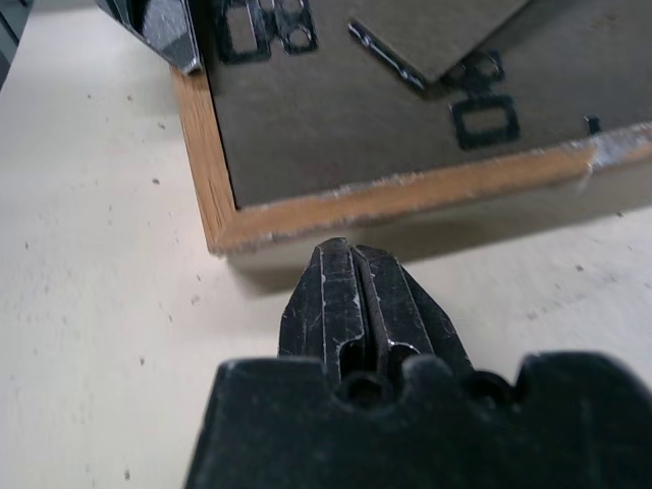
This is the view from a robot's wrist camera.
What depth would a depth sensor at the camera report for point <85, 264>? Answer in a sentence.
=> From where the picture was taken, point <85, 264> is about 12.6 cm away.
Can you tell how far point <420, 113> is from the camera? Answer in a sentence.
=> The distance between the camera and point <420, 113> comes out to 11.4 cm.
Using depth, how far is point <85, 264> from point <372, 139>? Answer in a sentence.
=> The real-world distance between point <85, 264> and point <372, 139> is approximately 9.6 cm.
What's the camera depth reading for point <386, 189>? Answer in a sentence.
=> Relative to the camera, point <386, 189> sits at a depth of 10.4 cm.
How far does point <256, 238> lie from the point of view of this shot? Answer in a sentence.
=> From the look of it, point <256, 238> is 9.9 cm from the camera.
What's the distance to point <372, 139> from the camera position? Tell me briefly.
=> Looking through the camera, point <372, 139> is about 11.1 cm away.
